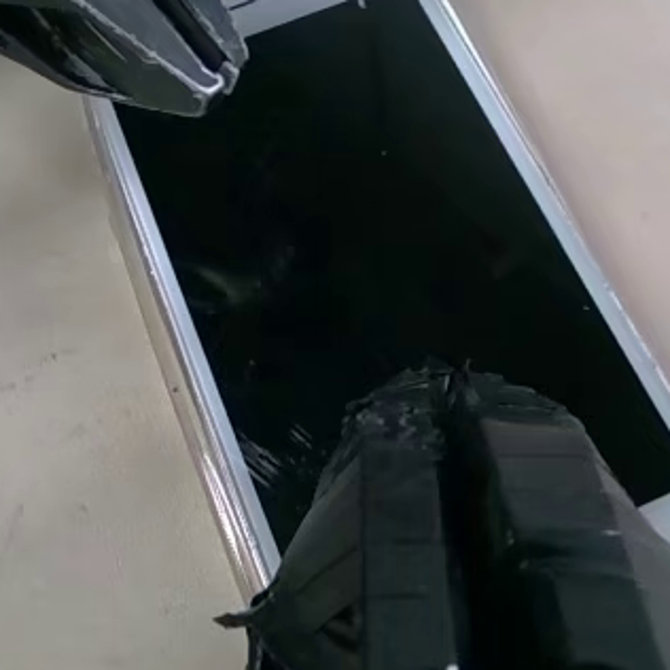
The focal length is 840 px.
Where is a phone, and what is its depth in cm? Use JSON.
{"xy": [359, 221], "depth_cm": 12.7}
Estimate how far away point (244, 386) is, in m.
0.117
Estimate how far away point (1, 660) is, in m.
0.115
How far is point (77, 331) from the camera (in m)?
0.132
